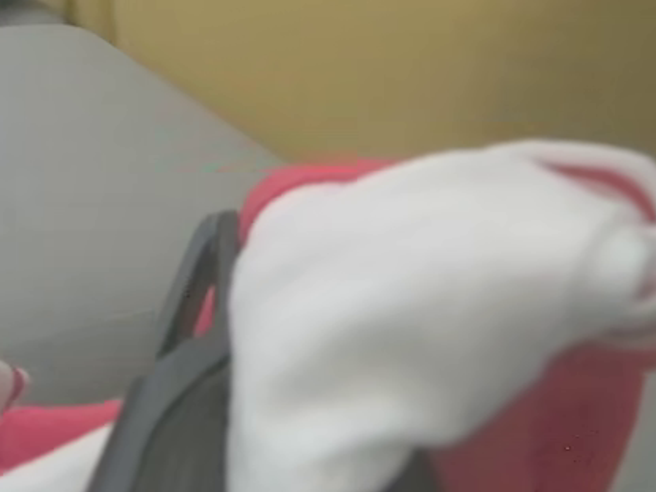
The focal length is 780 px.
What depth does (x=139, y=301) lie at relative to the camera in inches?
24.14

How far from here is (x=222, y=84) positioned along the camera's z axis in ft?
3.643

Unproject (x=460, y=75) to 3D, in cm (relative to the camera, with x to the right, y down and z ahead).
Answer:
(11.6, -15.1, 68.4)

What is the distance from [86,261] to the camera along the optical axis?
631 millimetres

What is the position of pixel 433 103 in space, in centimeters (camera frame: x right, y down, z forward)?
(9.7, -13.2, 71.5)

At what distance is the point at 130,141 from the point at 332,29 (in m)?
0.265

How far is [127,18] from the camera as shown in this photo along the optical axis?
1438mm

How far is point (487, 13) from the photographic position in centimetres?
65.3

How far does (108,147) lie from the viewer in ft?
2.772

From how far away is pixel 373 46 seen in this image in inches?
30.64

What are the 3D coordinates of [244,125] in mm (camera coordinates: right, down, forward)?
(-117, -168, 1061)

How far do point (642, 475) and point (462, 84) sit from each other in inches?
14.89

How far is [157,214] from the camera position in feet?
2.308

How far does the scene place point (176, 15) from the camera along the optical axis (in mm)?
1231

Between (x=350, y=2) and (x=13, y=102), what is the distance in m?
0.484
